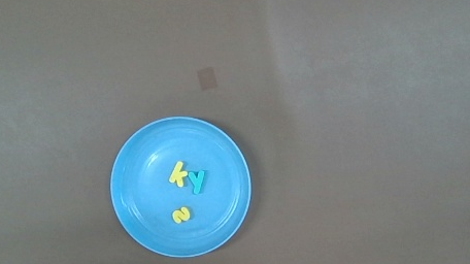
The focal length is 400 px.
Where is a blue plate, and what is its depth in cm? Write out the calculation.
Pixel: (147, 200)
Endpoints: (131, 137), (230, 236)
Size in pixels = sqrt((230 - 131)^2 + (236 - 137)^2) = 140 px
Real size ≈ 19.7 cm
Distance = focal length * real size / size in pixels = 400 * 19.7 / 140 = 56.3 cm
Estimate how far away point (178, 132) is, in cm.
57.0
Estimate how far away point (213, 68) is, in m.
0.572
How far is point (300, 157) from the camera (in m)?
0.574
